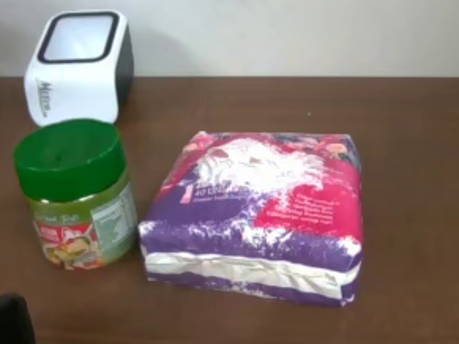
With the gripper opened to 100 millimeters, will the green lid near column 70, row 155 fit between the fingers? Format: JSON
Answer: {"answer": true}
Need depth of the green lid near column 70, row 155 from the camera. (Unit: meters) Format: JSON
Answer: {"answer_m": 0.312}
